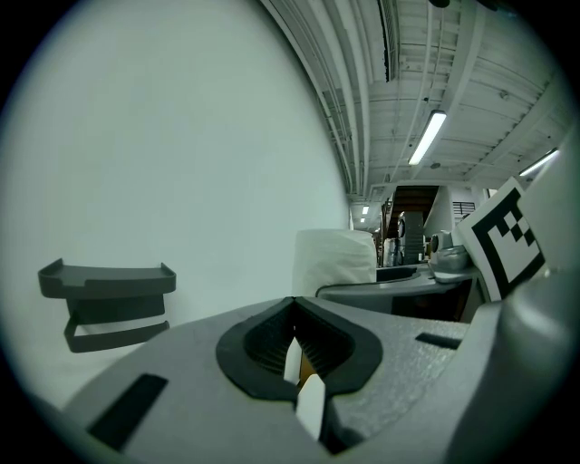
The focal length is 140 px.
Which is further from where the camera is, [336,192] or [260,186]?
[336,192]

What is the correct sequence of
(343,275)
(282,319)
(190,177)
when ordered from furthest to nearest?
(190,177) > (343,275) > (282,319)

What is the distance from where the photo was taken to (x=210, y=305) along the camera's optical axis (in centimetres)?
26.7

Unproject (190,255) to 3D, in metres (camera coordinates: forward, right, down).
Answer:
(0.236, -0.201, 0.048)

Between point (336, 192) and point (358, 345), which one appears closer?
point (358, 345)

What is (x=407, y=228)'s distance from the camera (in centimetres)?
258.8

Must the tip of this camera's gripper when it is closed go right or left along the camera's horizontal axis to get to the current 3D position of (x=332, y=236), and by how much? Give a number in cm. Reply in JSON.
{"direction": "right", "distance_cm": 2.8}

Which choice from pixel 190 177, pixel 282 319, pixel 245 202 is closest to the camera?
pixel 282 319

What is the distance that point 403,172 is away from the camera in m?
2.377

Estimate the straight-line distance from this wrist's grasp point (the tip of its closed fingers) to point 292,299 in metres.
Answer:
0.012

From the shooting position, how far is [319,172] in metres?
1.083

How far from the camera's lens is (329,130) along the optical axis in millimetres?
1509

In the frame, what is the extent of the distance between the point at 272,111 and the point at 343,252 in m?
0.651

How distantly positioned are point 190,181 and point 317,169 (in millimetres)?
991

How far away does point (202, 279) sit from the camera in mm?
257

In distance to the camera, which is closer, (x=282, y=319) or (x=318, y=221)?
(x=282, y=319)

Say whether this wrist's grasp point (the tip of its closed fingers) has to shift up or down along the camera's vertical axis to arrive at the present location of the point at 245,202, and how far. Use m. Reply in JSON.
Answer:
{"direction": "up", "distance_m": 0.134}

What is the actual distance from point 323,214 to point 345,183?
2.193m

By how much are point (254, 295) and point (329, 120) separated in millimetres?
1689

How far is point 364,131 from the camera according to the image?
130.9cm

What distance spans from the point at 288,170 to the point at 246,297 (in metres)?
0.544

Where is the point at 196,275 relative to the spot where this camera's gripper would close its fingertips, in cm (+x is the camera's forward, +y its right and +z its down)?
(13.4, -20.5, 4.0)

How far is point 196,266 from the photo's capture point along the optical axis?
24.6cm

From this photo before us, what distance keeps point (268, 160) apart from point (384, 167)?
2.941m

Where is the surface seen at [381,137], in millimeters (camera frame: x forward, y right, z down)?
(1667, 1429, -1479)

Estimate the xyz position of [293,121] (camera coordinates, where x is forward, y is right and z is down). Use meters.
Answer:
(0.647, 0.012, -0.613)

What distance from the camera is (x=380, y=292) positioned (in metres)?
0.077
